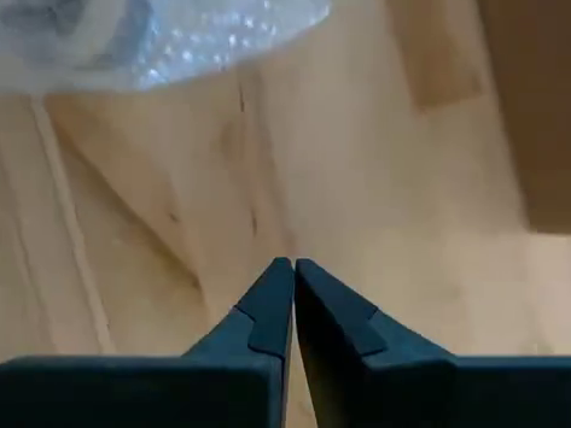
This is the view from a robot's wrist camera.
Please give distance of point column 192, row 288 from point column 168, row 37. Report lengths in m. 0.113
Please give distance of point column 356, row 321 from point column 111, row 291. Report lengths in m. 0.132
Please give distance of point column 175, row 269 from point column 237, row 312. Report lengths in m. 0.111
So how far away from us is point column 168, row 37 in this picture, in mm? 171
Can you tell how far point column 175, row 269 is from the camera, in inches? 6.9
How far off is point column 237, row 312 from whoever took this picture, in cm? 7.2
